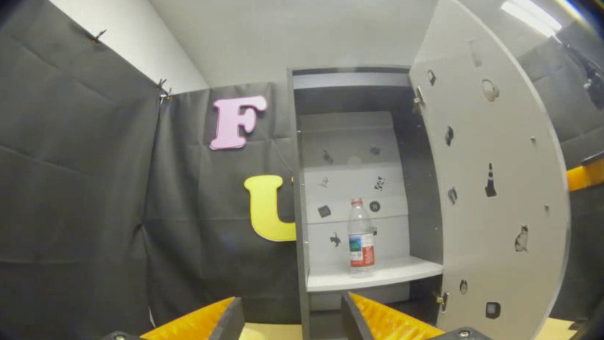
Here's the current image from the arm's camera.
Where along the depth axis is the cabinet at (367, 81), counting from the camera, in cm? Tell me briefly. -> The range from the camera to the cabinet at (367, 81) is 63.2 cm.
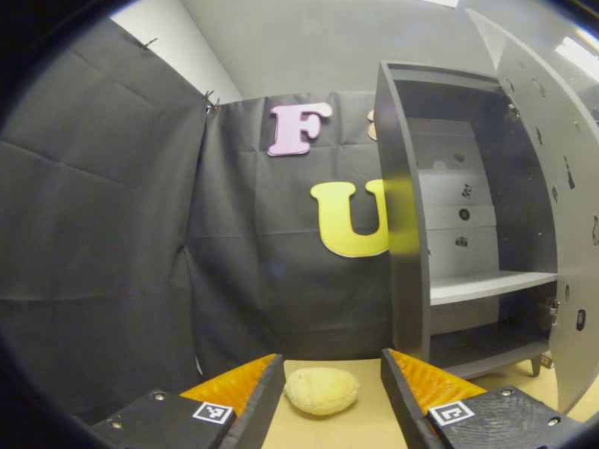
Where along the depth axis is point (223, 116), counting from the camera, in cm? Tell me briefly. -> The range from the camera to point (223, 116) is 107.2 cm.
